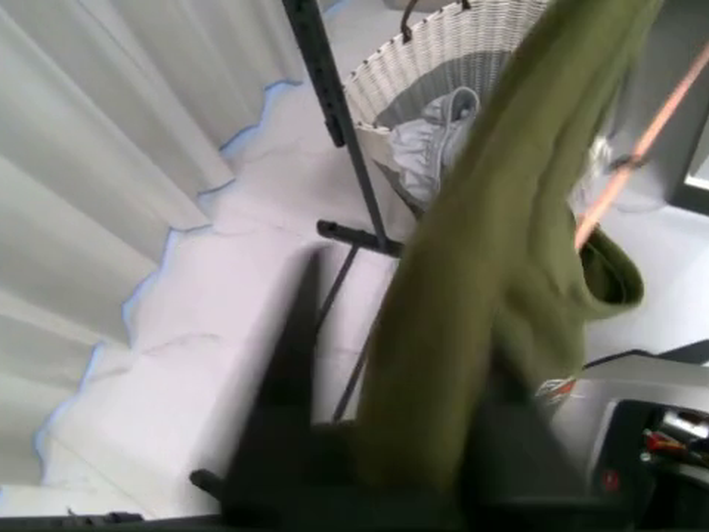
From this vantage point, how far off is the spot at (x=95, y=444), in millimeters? 1225 mm.
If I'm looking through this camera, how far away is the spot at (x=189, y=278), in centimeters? 139.2 cm.
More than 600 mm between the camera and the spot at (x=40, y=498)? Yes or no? Yes.
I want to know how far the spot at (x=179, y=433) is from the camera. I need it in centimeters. 119.3 cm.
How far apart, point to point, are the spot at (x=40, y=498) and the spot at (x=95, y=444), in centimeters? 18.9 cm.
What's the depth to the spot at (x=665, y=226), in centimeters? 118.2 cm.
